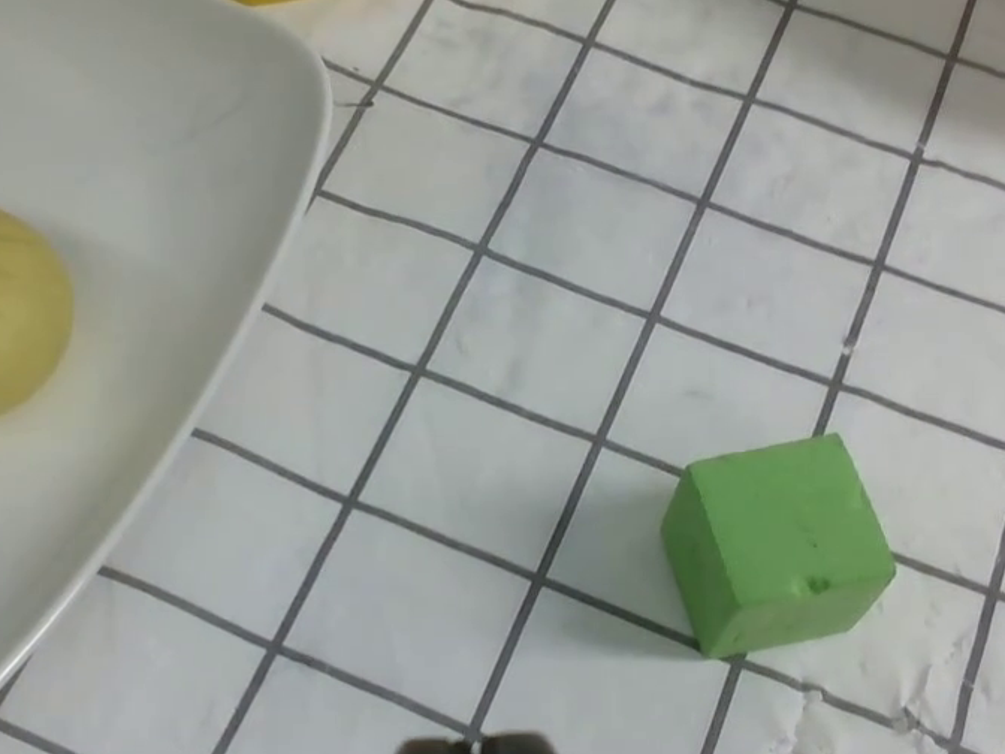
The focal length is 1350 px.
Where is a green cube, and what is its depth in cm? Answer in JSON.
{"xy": [775, 536], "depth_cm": 28.5}
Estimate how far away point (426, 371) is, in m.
0.347
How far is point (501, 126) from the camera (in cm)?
38.7
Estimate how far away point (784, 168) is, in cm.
38.0
